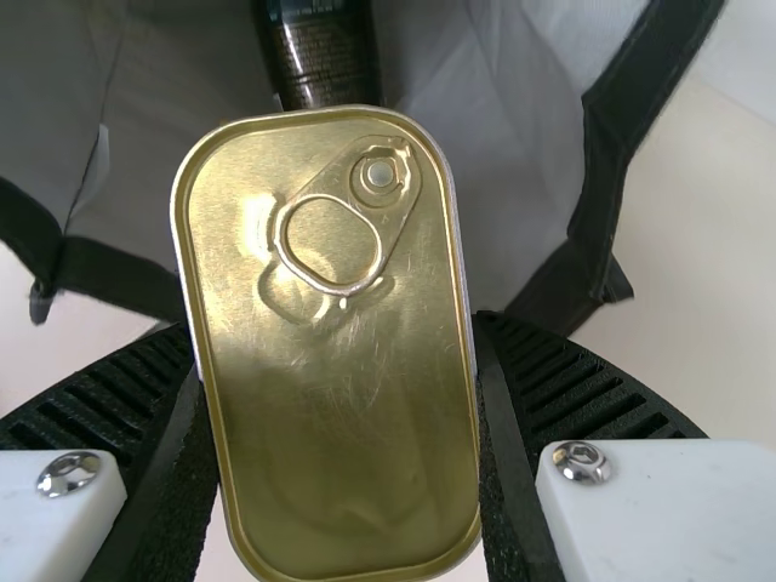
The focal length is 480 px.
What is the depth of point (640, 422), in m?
0.075
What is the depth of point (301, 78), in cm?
26.1
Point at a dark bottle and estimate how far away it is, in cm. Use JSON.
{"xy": [325, 55], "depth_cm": 25.6}
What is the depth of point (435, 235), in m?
0.092
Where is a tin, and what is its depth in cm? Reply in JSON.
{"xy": [346, 424], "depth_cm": 9.2}
